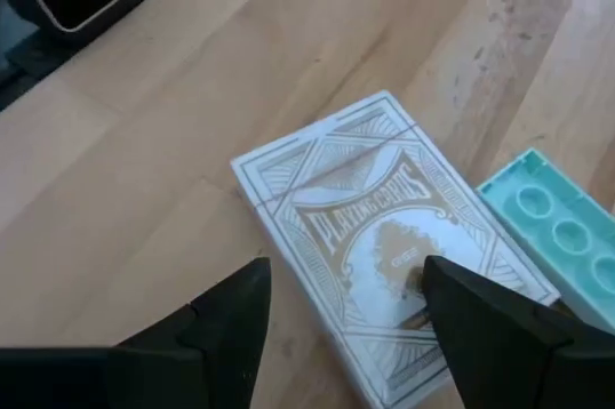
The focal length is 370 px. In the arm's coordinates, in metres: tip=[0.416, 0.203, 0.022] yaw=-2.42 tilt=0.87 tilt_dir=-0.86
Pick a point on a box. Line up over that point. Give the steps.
Box: at (394, 241)
Where the gripper would land: (345, 271)
Gap right in the image: about 0.015 m
Gap up in the image: about 0.008 m
Image right, in the arm's axes = (cos(yaw), sin(yaw)) = (cos(-2.42), sin(-2.42)) = (-0.751, -0.661)
Image up, in the arm's axes = (-sin(yaw), cos(yaw)) = (0.661, -0.751)
Move = gap right * image right + gap up * image up = 0.015 * (-0.751, -0.661) + 0.008 * (0.661, -0.751) = (-0.006, -0.016) m
New position = tip + move = (0.416, 0.203) + (-0.006, -0.016) = (0.410, 0.187) m
Length of the move = sqrt((-0.006)^2 + (-0.016)^2) = 0.017 m
Lined up to begin with (within 0.02 m)? 0.017 < 0.02, so yes
